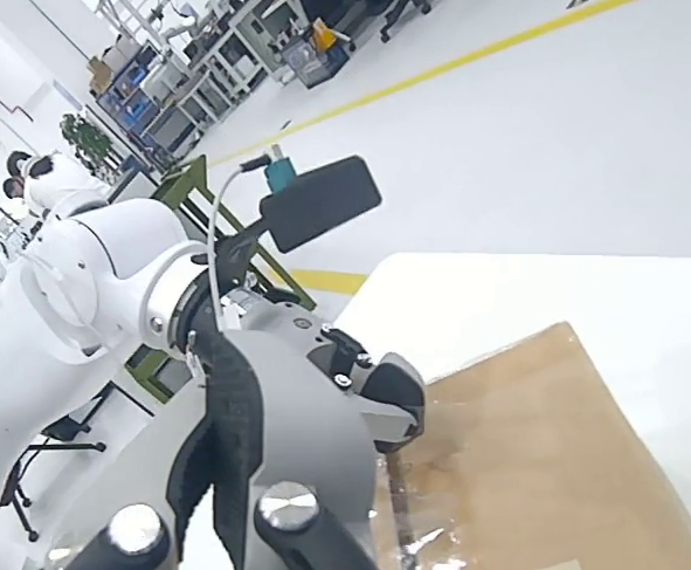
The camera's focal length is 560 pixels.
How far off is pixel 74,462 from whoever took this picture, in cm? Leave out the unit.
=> 283
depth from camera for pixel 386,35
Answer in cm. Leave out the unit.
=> 427
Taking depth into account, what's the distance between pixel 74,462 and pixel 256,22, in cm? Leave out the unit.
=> 387
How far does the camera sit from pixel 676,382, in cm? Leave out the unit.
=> 48
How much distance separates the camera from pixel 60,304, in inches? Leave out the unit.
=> 15
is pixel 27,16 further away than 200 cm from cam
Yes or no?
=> Yes.
